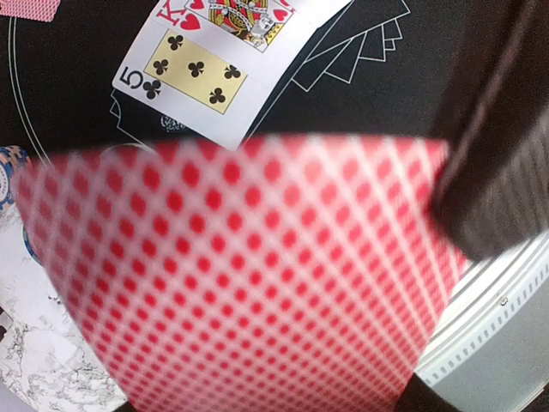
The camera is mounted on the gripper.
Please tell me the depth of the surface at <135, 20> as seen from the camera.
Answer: approximately 0.131 m
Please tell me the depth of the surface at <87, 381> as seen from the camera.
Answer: approximately 0.217 m
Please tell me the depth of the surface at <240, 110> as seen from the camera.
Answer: approximately 0.156 m
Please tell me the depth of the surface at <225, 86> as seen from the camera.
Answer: approximately 0.151 m
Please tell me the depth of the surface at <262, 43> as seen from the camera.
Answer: approximately 0.145 m
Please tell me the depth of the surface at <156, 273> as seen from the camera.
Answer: approximately 0.045 m
